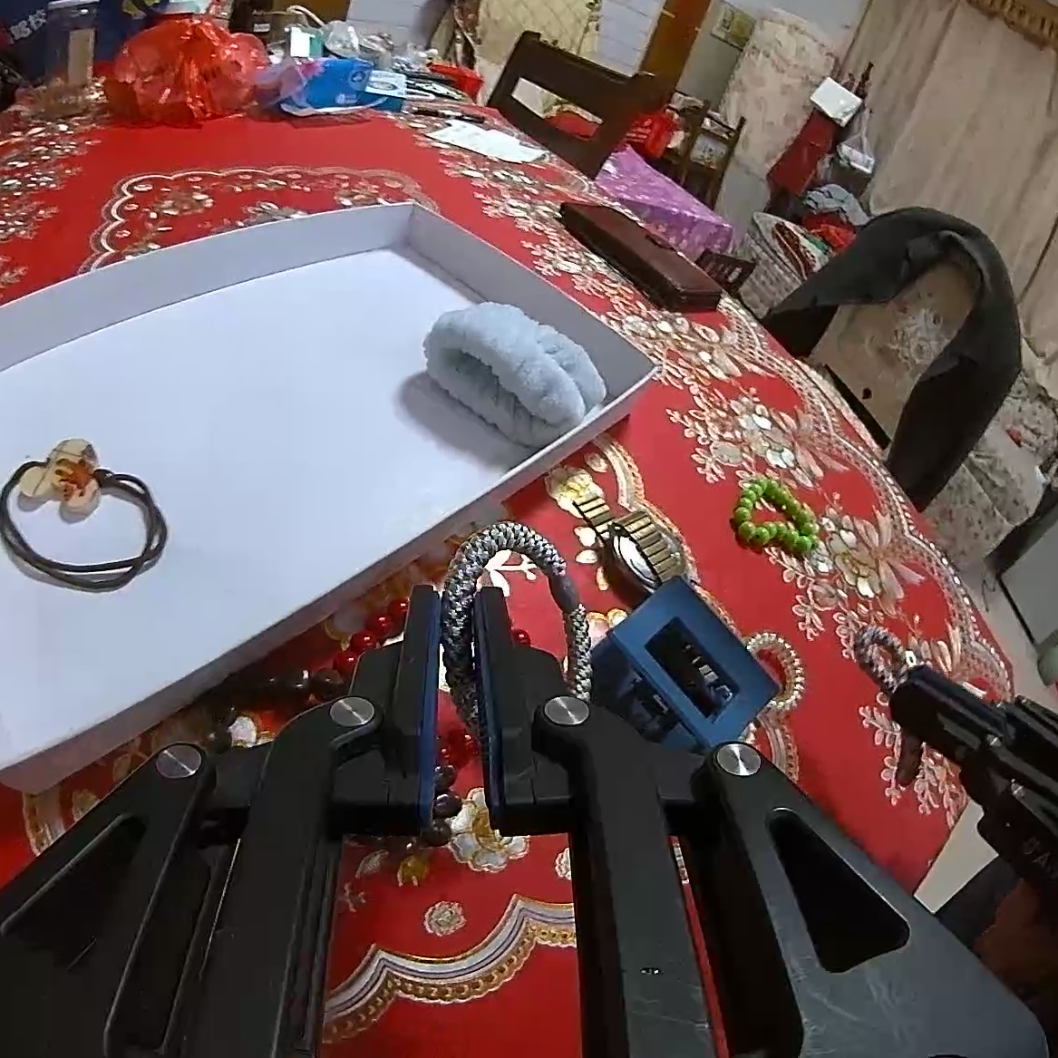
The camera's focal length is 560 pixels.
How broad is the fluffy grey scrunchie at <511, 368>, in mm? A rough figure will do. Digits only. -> 55
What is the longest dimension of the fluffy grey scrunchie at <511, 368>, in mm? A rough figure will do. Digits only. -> 80
